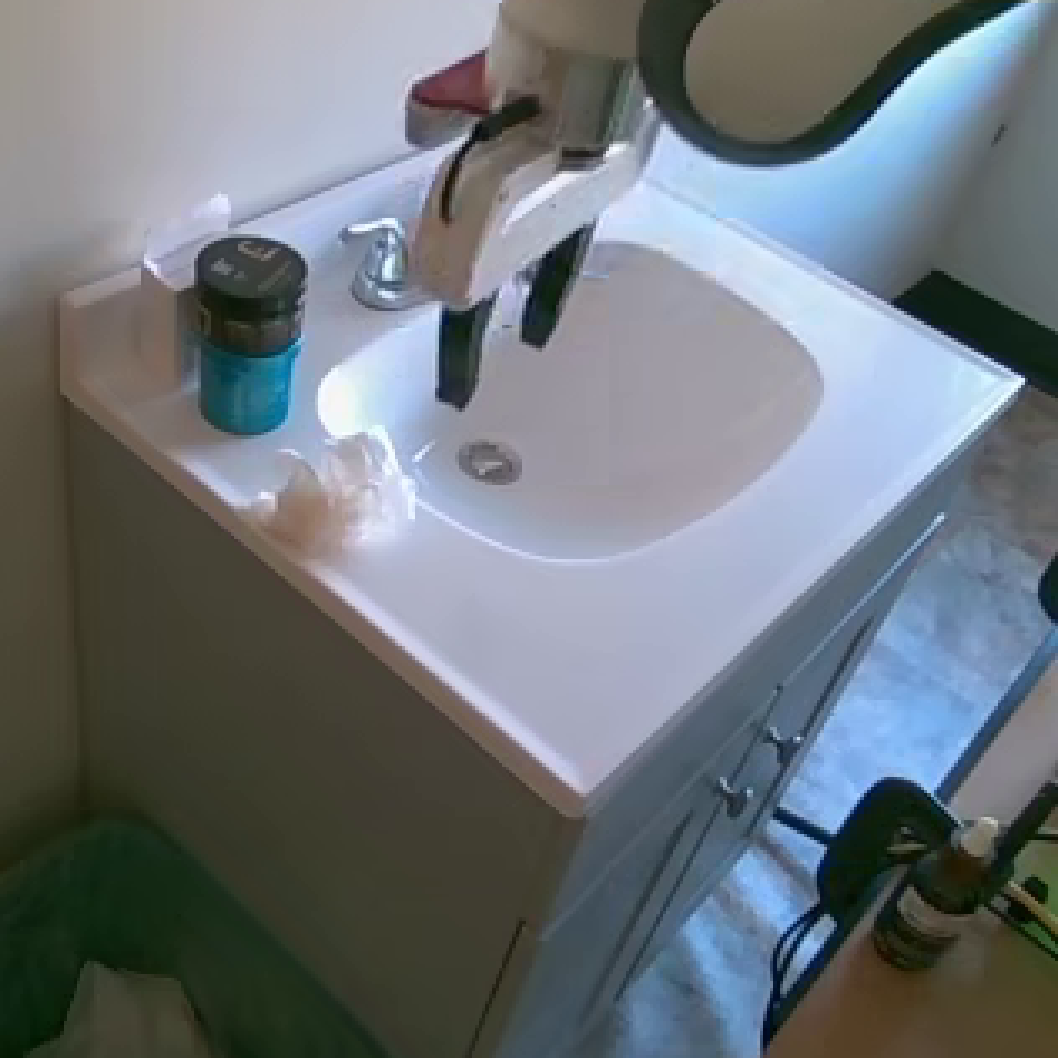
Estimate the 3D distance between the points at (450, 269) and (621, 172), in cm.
15.9
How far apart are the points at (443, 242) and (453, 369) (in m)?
0.12
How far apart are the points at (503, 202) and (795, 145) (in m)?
0.15
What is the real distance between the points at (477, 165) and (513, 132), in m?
0.03
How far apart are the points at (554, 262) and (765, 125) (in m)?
0.27
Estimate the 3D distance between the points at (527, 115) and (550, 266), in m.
0.15
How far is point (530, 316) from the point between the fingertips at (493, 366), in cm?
4.4
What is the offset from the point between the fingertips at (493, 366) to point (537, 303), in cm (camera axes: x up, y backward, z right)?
4.0, -0.8, 2.7
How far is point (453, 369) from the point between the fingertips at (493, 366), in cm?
5.7
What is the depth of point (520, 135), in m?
0.65
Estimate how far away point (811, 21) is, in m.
0.50
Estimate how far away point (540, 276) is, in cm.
79.7
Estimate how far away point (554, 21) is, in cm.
61.7
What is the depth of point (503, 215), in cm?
65.1
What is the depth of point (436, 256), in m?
0.65
